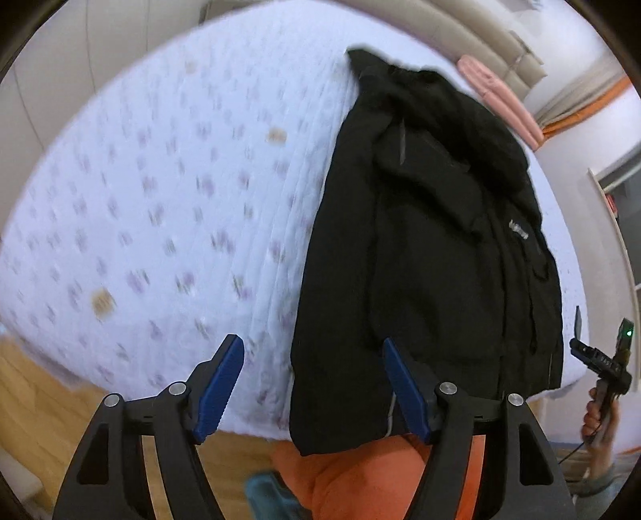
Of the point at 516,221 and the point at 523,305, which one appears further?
the point at 516,221

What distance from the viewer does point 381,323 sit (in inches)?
6.62

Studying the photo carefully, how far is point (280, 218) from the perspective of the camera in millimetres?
194

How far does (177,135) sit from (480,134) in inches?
15.33

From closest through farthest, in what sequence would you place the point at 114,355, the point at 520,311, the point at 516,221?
the point at 114,355 → the point at 520,311 → the point at 516,221

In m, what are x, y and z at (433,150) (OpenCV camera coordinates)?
(0.156, -0.165, 0.278)

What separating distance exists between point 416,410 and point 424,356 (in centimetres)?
11.6

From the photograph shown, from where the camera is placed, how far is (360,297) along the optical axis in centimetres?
17.1

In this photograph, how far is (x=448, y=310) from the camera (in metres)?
0.190

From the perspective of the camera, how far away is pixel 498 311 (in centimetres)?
22.0

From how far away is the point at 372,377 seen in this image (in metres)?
0.145

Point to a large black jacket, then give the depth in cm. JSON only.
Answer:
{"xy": [433, 248], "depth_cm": 20.8}

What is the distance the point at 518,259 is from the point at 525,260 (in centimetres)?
2.7

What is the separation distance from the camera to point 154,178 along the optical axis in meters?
0.165

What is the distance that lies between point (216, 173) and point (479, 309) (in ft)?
0.903

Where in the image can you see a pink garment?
(500,95)

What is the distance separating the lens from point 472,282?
0.218 m

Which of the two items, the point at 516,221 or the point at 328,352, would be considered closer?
the point at 328,352

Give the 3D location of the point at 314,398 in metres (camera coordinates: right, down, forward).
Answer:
(-0.002, 0.080, 0.144)
